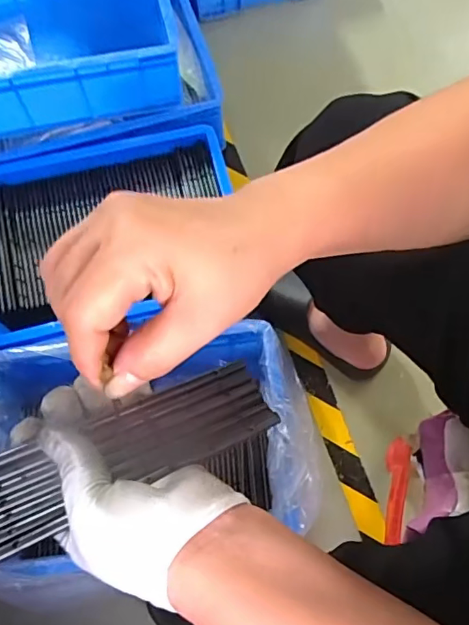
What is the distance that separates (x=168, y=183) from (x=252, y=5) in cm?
51.0

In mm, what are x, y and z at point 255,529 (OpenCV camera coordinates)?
(11, 109, 238)

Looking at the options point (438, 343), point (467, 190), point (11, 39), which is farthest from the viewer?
point (11, 39)

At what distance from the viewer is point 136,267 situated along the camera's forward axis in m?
0.228

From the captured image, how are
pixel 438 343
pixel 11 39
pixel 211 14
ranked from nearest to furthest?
pixel 438 343, pixel 11 39, pixel 211 14

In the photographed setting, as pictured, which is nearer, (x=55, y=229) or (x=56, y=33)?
(x=55, y=229)

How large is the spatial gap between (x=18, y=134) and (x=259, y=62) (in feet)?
1.565

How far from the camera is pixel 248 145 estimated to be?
1056mm

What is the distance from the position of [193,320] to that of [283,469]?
1.477ft

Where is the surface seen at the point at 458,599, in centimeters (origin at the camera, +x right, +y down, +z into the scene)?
(15.8, 20.2, 31.6)

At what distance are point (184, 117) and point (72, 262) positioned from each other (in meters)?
0.740

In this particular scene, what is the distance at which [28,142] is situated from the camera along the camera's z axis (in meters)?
0.934

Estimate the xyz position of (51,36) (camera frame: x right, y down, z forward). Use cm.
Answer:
(-33.0, -48.6, 109.0)

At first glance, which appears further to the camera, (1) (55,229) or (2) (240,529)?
(1) (55,229)

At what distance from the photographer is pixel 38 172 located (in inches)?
35.67

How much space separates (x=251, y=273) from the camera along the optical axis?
0.246 metres

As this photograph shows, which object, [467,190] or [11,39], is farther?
[11,39]

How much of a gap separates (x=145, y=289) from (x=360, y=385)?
64.3 cm

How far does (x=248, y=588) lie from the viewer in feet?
0.705

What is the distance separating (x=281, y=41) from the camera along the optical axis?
1.156 m

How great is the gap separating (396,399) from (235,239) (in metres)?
0.631

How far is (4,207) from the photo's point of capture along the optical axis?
88.6 centimetres

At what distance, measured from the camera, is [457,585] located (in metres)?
0.325
